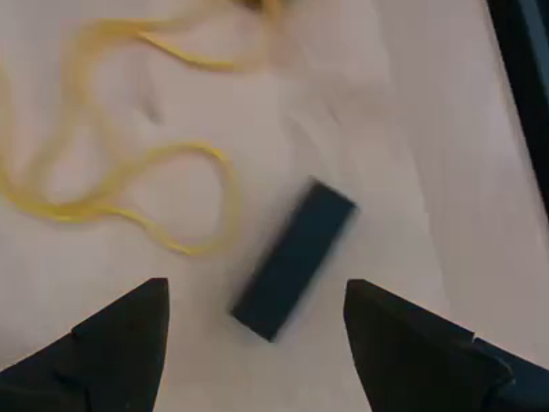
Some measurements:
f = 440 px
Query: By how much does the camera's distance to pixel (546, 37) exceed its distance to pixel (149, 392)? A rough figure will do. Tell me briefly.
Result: Along the optical axis, pixel (546, 37) is offset behind pixel (149, 392) by 11 cm.
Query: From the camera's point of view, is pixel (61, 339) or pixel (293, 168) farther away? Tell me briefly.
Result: Checking pixel (293, 168) against pixel (61, 339), the farther from the camera turns out to be pixel (293, 168).
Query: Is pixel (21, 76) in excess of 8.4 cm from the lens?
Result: Yep.
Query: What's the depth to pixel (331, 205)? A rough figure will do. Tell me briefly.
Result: Measured from the camera, pixel (331, 205) is 17 cm away.
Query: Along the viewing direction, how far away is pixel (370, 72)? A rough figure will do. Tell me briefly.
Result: From the viewpoint of this photo, pixel (370, 72) is 19 cm away.
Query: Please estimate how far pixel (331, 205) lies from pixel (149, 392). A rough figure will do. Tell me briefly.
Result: A straight line from pixel (331, 205) to pixel (149, 392) would be 10 cm long.
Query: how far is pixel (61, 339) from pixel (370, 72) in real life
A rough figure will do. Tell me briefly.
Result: Straight-line distance, pixel (370, 72) to pixel (61, 339): 16 cm.
